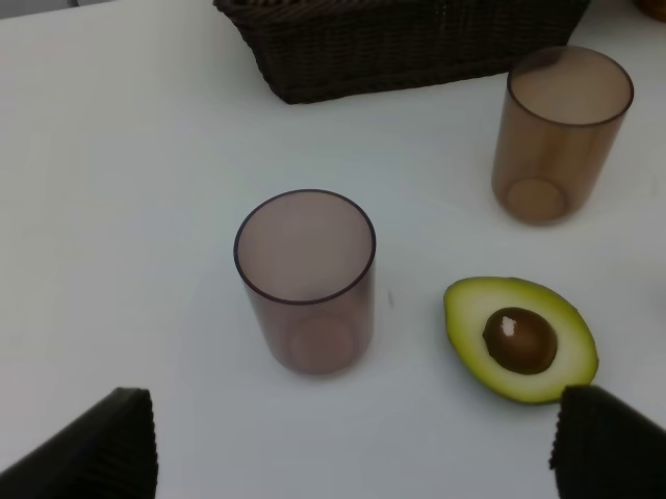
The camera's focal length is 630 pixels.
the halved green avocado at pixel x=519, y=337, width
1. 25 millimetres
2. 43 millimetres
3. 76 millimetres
3
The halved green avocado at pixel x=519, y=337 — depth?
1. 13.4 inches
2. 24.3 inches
1
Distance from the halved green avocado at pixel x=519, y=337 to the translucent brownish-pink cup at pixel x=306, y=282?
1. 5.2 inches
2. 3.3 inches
1
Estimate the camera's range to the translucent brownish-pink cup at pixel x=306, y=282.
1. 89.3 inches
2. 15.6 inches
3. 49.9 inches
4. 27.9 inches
2
